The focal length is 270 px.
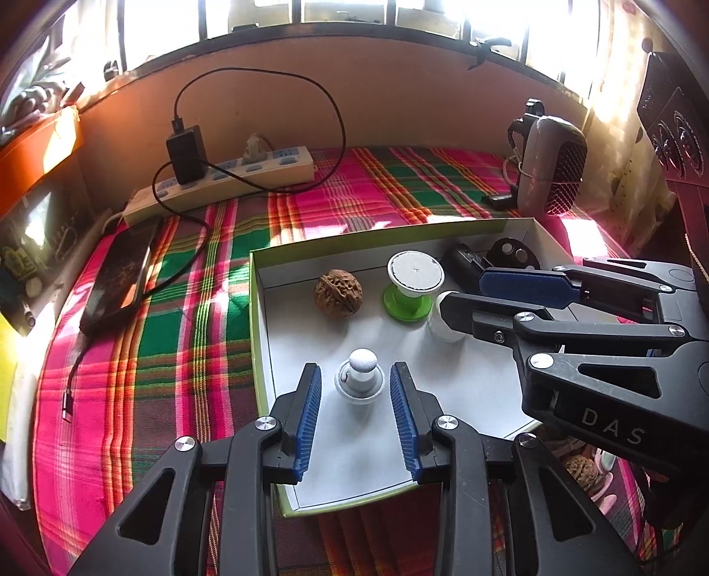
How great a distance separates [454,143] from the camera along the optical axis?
419 mm

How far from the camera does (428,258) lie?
0.530 ft

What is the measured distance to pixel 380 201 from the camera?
0.270 metres

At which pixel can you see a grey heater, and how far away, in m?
[552,166], 0.206 m

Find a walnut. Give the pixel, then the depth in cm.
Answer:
[338,293], 15.5 cm

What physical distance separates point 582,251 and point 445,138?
1.008 feet

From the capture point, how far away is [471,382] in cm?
14.4

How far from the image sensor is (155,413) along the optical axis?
0.124m

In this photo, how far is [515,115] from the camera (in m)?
0.375

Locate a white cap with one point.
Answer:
[443, 326]

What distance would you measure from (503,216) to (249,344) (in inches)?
11.38

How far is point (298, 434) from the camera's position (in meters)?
0.074

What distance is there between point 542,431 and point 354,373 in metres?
0.118

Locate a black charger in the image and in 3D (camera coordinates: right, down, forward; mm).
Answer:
(186, 155), at (-196, -170, 241)

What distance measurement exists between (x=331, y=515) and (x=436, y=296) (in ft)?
0.494

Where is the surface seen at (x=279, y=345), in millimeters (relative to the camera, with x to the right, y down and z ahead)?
(-44, 26, 157)

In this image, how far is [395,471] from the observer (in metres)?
0.114

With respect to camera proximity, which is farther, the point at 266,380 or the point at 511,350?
the point at 511,350

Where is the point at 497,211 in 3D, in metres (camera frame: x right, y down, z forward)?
(0.168, -0.106, 0.278)

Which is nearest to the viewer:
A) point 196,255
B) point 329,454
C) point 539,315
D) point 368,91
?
point 539,315

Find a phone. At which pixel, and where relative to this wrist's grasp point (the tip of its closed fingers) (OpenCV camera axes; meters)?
[122, 273], offset (-0.214, -0.061, 0.053)

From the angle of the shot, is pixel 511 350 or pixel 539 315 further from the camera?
pixel 511 350
